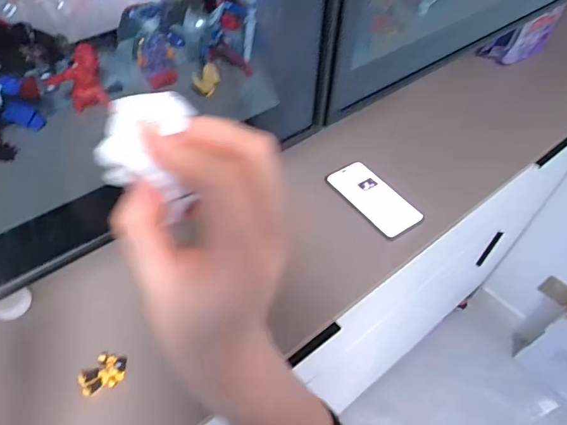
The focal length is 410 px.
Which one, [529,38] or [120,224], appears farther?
[529,38]

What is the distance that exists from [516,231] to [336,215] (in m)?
1.219

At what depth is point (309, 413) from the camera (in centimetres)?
27.3

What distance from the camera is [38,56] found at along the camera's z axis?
238 mm

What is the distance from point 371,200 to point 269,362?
0.518 metres

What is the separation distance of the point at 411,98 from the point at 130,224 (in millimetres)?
1205

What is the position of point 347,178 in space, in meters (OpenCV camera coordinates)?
(0.117, -0.063, 0.749)

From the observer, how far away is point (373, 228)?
2.225 ft

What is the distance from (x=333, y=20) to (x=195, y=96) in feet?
0.321

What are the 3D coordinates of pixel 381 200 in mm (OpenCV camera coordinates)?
(169, -20, 714)

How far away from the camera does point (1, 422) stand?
0.458 meters

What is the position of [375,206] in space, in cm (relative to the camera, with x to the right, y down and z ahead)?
(15.8, -1.0, 70.9)

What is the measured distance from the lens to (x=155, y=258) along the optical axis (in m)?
0.173

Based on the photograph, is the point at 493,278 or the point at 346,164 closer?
the point at 346,164

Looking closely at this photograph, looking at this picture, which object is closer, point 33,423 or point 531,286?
point 33,423

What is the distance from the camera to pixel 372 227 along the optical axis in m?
0.680

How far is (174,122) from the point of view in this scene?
0.164m

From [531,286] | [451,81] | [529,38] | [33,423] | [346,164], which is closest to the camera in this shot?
[33,423]

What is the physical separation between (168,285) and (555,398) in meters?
1.655

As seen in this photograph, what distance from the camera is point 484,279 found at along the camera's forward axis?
71.59 inches

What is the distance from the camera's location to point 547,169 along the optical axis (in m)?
1.347

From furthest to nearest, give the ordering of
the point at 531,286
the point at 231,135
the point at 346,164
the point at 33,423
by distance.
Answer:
the point at 531,286, the point at 346,164, the point at 33,423, the point at 231,135

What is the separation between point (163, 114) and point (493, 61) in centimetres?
110.5
